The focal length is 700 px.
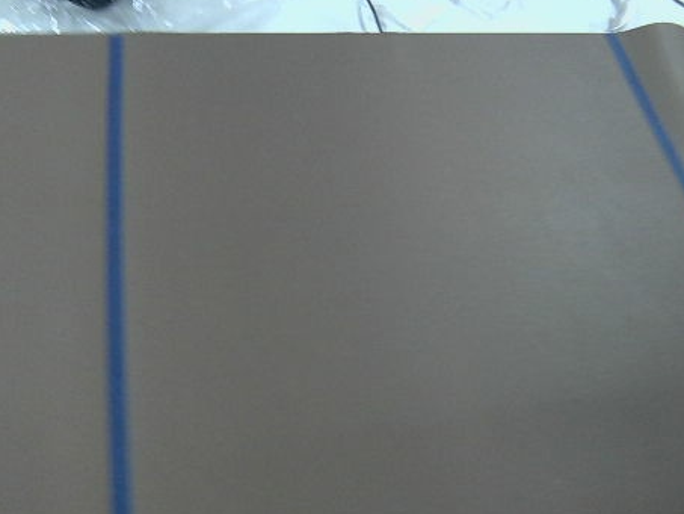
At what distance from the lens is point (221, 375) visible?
0.429 meters

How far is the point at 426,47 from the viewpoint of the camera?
570 mm

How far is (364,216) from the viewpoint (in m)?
0.485

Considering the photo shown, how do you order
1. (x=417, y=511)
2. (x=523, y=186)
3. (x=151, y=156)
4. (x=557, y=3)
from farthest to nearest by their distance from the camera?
(x=557, y=3), (x=151, y=156), (x=523, y=186), (x=417, y=511)

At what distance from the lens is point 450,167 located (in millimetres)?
502

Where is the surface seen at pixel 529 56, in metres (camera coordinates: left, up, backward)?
(-0.149, 0.159, -0.557)

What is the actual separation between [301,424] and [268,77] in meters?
0.286

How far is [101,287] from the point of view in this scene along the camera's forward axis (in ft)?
1.537

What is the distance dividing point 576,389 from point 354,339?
136mm

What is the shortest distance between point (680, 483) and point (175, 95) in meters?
0.442

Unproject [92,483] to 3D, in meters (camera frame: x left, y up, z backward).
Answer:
(0.140, -0.127, -0.399)

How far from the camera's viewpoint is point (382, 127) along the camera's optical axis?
0.528 metres

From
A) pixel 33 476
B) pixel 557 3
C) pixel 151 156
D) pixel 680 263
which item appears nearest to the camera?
pixel 33 476

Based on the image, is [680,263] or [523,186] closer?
[680,263]

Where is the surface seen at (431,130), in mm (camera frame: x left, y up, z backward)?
(-66, 94, -522)

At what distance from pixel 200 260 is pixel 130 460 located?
0.447 ft

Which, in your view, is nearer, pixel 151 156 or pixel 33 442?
pixel 33 442

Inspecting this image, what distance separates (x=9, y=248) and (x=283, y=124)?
0.209m

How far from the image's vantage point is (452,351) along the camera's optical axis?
0.425 meters

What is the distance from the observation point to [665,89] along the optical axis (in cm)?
52.5

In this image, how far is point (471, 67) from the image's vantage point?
1.817ft

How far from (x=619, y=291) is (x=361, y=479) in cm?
20.1

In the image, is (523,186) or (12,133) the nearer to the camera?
(523,186)
